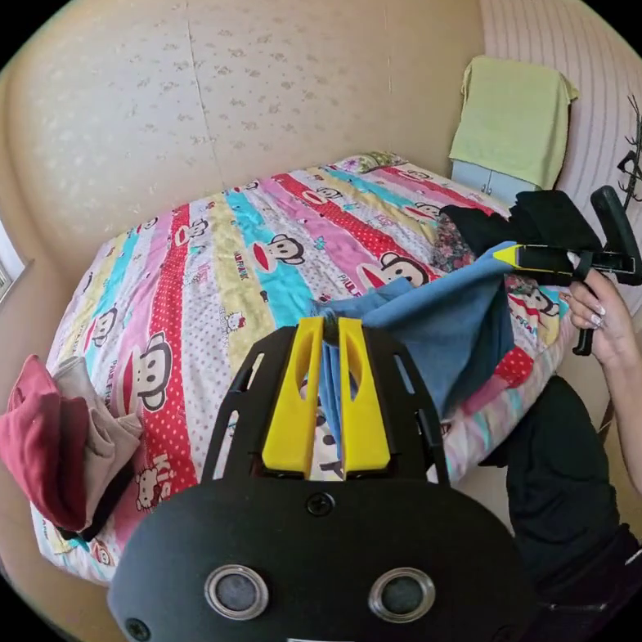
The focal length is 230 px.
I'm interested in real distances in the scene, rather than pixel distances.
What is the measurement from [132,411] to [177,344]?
22.1cm

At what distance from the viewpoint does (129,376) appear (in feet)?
1.680

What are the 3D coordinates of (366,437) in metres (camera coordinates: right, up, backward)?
(0.014, -0.037, -0.067)

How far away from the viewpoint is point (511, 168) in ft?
4.494

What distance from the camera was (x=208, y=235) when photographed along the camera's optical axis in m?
0.969

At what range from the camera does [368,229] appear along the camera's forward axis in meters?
0.852

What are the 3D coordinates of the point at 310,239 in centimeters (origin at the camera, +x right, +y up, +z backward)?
(-4.2, 31.6, -86.3)

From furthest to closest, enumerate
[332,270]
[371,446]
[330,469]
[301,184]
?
1. [301,184]
2. [332,270]
3. [330,469]
4. [371,446]

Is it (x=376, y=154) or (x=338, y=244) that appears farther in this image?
(x=376, y=154)

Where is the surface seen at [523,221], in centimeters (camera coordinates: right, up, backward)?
(77.3, 38.9, -62.6)

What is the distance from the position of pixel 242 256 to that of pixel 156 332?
1.307 ft

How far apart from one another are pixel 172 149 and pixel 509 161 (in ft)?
8.841

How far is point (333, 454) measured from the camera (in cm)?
36.2

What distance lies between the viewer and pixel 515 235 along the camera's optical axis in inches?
23.13

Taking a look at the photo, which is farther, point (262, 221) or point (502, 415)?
point (262, 221)

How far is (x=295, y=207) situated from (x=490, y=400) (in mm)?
1159

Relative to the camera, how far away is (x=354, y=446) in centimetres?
6.5

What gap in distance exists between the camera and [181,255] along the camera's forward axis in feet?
2.914

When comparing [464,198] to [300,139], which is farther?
[300,139]

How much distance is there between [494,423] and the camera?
1.201 ft

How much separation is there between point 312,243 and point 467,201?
93.6cm

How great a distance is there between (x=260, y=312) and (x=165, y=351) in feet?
0.959

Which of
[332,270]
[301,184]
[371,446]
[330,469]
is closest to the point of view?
[371,446]
